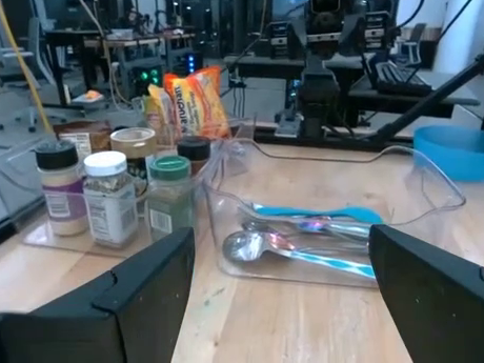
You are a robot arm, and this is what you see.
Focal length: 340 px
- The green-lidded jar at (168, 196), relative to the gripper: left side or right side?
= left
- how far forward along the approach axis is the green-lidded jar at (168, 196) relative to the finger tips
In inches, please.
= 9.4
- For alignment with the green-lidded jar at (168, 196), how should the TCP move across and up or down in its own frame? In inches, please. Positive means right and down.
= -3.7, 3.5
